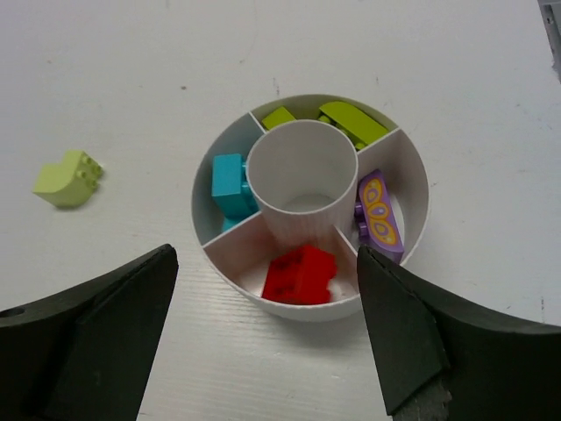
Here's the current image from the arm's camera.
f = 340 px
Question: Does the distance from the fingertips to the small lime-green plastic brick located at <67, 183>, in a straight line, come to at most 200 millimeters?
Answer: No.

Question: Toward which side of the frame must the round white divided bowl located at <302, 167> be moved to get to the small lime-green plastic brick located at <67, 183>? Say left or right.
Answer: Left.

